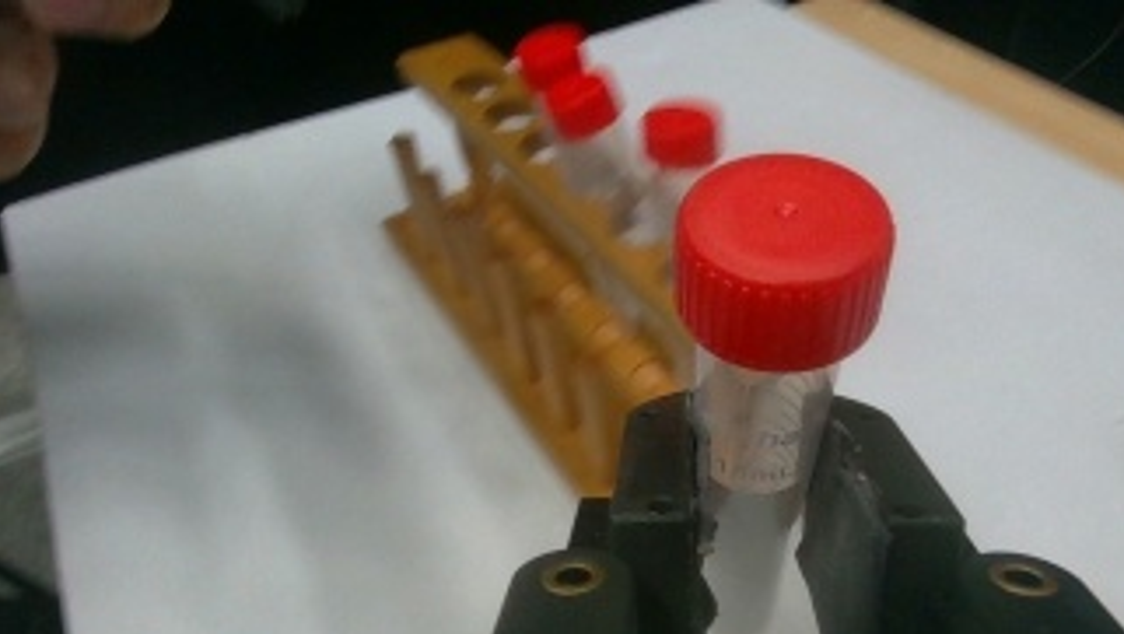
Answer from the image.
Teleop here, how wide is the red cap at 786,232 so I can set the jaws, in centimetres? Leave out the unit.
1.7

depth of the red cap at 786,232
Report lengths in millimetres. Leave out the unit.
60

